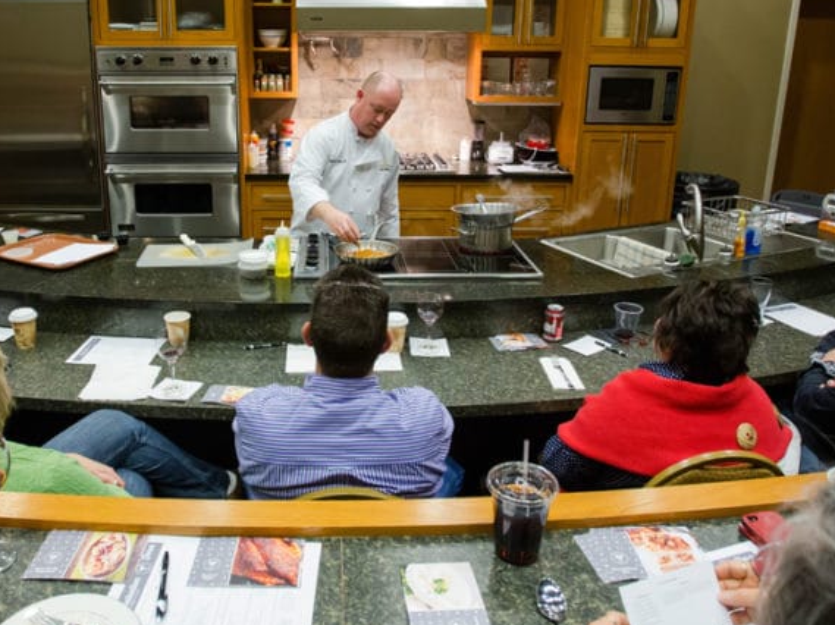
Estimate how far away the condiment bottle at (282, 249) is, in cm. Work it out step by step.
Edge pixels: (283, 225), (282, 279)
True size ≈ 22.0 cm
Size in pixels = sqrt((283 - 282)^2 + (279 - 225)^2) = 54 px
Focal length ≈ 690 px
Depth = focal length * true size / size in pixels = 690 * 22.0 / 54 = 281.1 cm
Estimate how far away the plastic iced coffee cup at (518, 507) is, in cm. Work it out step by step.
Edge pixels: (522, 460), (522, 566)
True size ≈ 20.5 cm
Size in pixels = 566 - 460 = 106 px
Depth = focal length * true size / size in pixels = 690 * 20.5 / 106 = 133.4 cm
